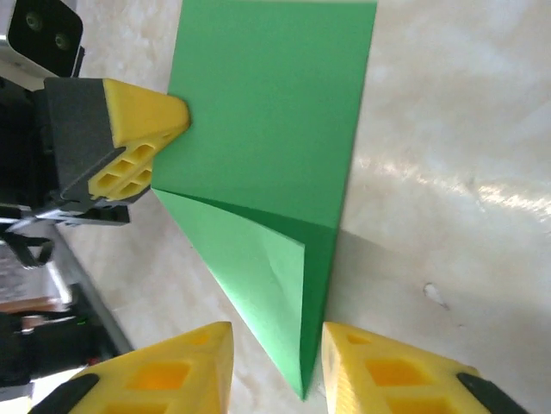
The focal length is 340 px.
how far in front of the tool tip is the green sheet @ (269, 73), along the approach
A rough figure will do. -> Close to 0.11 m.
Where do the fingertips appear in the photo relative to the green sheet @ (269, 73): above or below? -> The fingertips appear below the green sheet @ (269, 73) in the photo.
